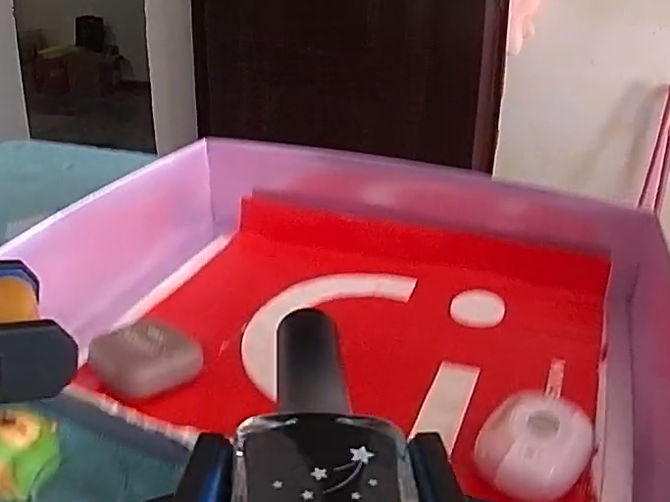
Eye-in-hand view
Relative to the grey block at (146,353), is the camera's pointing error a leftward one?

no

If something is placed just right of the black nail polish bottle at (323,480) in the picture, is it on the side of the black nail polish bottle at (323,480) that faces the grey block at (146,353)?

no

